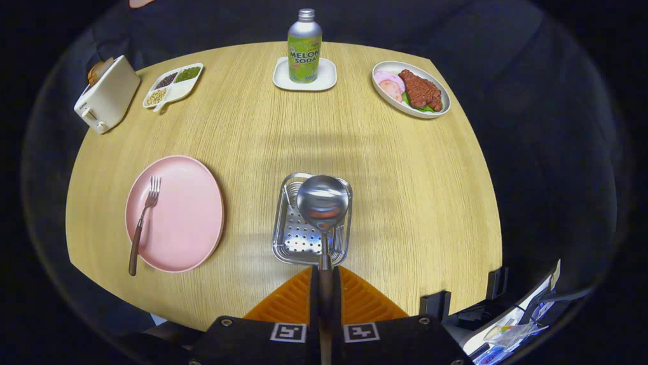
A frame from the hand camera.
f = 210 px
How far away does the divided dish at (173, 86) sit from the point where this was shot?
around 36.9cm
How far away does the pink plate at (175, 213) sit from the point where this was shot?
around 27.6cm
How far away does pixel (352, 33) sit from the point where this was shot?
around 50.2cm
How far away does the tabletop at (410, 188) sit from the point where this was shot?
around 33.2cm
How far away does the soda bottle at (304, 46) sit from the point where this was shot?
around 29.4cm
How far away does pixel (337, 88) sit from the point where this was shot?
around 41.0cm
